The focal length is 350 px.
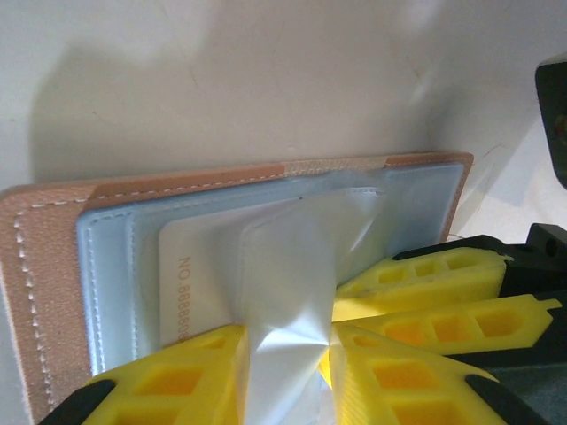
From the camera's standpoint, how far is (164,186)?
0.235ft

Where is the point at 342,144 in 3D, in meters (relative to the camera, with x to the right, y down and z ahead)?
(0.017, -0.020, 0.102)

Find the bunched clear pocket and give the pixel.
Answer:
(292, 257)

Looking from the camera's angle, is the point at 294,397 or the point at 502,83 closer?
the point at 294,397

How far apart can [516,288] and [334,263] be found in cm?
5.9

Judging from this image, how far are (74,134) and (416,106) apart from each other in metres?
0.101

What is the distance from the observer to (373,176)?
0.114m

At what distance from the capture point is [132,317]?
0.076 meters

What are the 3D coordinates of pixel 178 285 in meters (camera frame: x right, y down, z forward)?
(-0.024, 0.017, 0.080)

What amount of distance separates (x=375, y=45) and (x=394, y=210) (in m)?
0.058

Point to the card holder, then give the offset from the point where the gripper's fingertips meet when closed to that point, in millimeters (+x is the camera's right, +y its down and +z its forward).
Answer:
[53, 239], offset (-43, -30, -31)

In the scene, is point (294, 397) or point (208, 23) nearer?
point (208, 23)

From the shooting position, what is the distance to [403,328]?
0.324 feet

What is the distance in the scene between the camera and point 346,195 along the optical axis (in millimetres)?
107

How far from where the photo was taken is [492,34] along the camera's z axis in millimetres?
126

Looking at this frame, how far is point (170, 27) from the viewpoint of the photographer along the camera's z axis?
0.063 meters

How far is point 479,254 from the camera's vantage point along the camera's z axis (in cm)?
12.0

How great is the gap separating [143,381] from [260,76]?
67 millimetres
